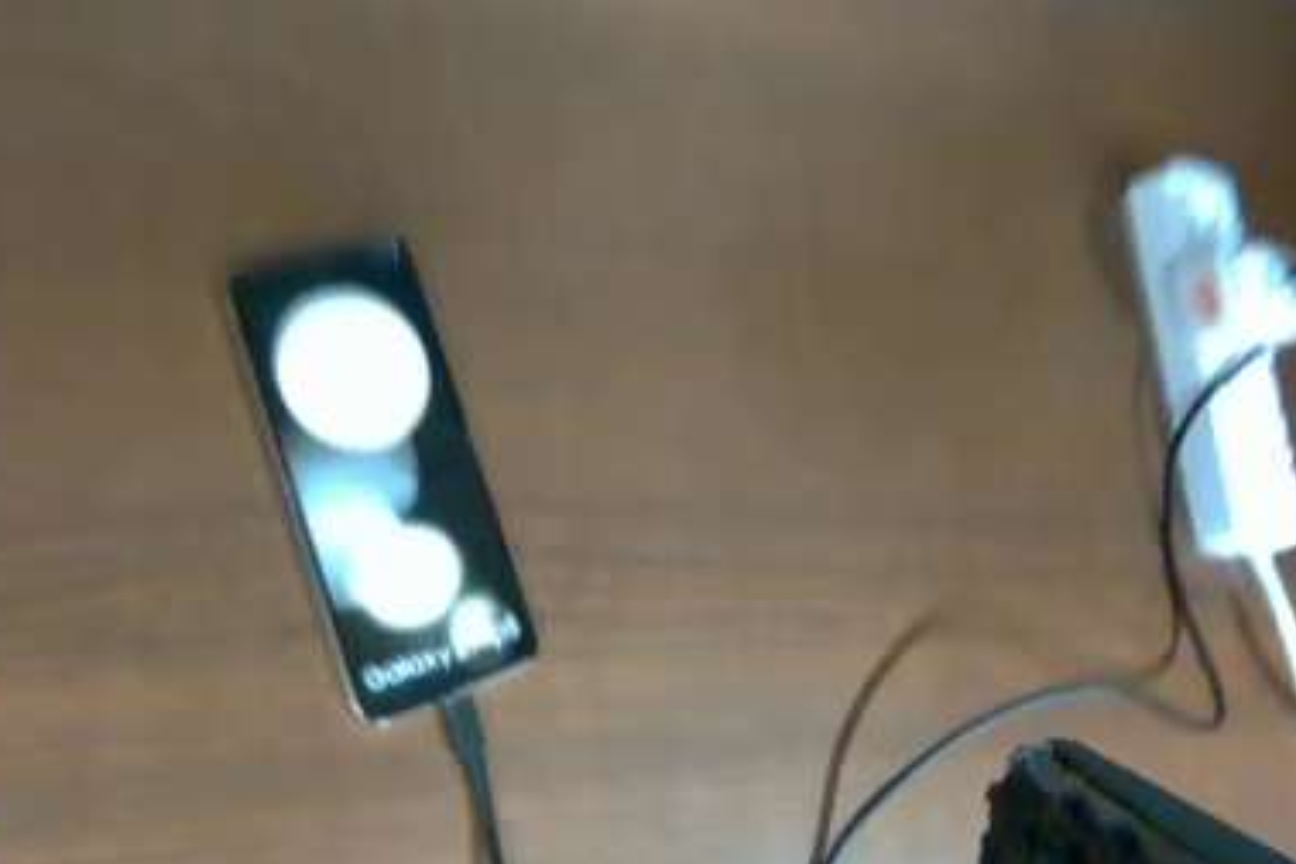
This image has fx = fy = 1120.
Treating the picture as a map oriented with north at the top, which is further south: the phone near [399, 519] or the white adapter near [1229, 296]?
the phone

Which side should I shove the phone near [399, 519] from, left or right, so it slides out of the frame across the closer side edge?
right

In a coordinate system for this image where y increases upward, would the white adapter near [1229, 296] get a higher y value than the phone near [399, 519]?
yes

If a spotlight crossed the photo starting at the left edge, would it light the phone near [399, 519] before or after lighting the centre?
before

